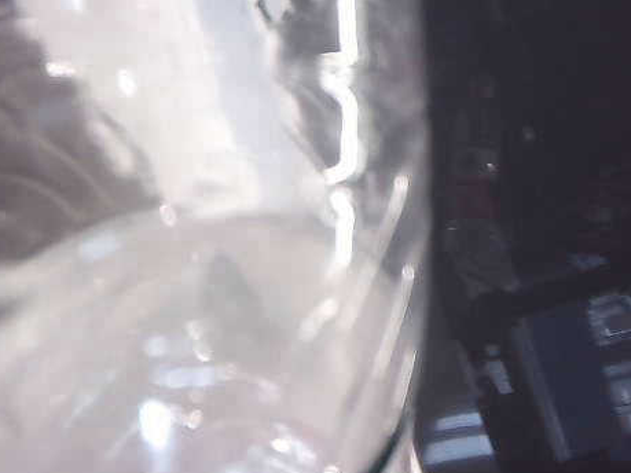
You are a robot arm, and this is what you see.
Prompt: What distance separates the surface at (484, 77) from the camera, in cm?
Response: The camera is 43.0 cm from the surface at (484, 77).

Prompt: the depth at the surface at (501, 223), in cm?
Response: 44.1 cm.

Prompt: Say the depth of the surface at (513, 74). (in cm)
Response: Its depth is about 42.5 cm.

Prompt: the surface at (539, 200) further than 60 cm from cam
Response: Nope.

